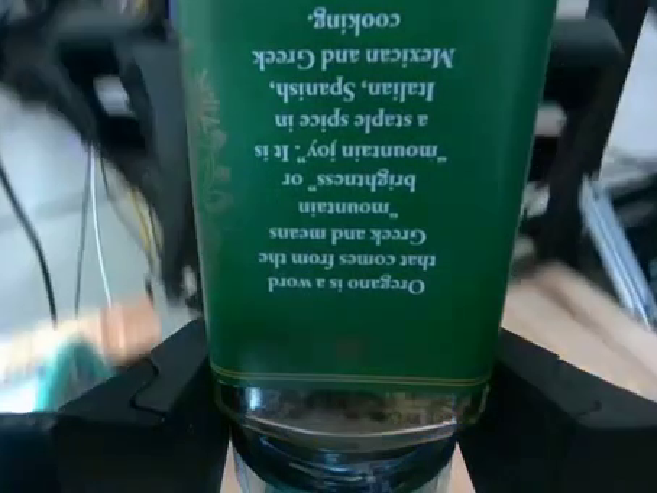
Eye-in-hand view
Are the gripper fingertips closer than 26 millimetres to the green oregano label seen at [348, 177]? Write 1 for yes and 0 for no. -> 0
